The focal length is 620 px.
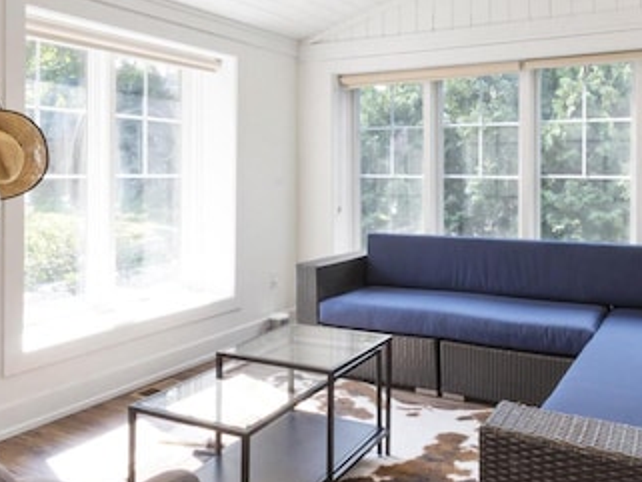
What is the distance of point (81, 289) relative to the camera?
138 inches

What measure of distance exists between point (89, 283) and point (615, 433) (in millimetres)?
2892

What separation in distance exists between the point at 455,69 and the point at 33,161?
2.50 metres

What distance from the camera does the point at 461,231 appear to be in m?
4.06

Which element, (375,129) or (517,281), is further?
(375,129)

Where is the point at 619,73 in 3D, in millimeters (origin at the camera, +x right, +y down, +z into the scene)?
(1762, -991, 3429)

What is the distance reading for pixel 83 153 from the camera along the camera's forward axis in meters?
3.38

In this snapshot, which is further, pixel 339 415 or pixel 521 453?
pixel 339 415

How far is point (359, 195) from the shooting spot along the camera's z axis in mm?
4499

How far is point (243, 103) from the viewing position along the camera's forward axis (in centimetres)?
404

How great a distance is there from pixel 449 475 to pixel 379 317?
110 centimetres

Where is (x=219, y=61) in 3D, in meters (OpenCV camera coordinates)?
(-0.63, -1.15, 3.98)

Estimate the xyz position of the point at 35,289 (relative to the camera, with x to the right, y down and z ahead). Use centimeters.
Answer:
(-139, 22, 326)

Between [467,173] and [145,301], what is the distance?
2157 millimetres

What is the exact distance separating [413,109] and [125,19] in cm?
190

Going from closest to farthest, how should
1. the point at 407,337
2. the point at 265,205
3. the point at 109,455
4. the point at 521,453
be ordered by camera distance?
the point at 521,453, the point at 109,455, the point at 407,337, the point at 265,205

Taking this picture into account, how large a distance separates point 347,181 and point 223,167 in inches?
37.0

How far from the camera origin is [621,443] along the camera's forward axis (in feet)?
4.11

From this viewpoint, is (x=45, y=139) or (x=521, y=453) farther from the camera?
(x=45, y=139)

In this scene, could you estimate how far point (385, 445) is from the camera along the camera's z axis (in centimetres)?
264

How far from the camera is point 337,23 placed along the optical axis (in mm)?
4278

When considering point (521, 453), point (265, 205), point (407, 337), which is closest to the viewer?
point (521, 453)

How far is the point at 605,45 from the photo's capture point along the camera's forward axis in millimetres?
3362
